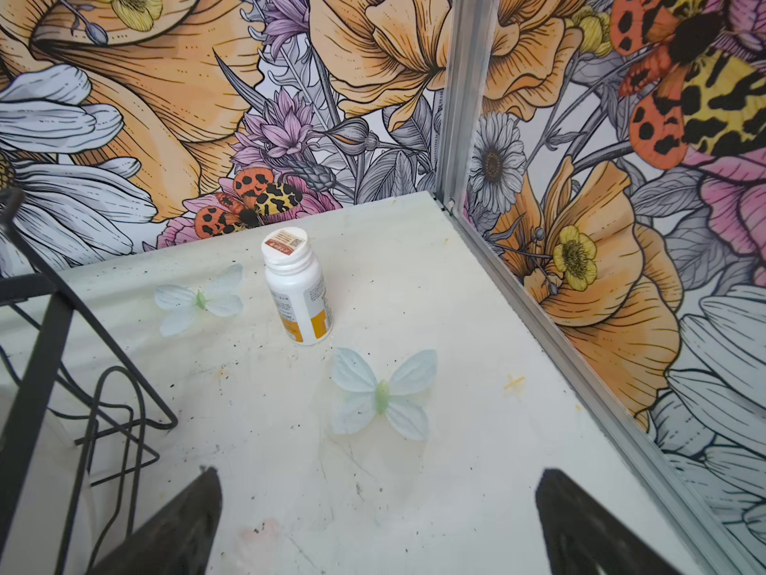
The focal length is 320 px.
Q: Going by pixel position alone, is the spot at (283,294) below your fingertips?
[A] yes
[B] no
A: B
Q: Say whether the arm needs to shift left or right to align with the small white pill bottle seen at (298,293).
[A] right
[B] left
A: B
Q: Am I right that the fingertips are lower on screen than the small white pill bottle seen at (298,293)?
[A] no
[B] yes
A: B
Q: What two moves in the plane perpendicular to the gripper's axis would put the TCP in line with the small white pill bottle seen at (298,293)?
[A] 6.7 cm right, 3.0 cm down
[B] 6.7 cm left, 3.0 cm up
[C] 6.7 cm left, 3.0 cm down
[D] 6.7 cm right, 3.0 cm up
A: C
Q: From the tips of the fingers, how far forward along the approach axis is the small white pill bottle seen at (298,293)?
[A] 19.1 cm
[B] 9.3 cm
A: A
